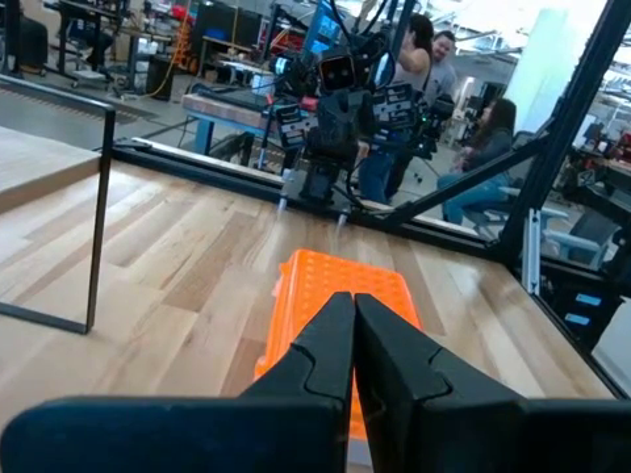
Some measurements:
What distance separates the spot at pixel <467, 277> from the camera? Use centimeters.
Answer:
67.1
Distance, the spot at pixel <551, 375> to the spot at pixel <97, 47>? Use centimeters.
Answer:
474.8
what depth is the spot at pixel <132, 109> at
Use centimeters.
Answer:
385.8
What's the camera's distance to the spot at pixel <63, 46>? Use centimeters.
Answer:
395.0
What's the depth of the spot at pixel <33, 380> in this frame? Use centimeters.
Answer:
28.5
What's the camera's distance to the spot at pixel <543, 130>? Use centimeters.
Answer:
70.4
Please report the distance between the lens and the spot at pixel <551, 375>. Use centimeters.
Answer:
46.4
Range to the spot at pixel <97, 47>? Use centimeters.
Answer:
409.4
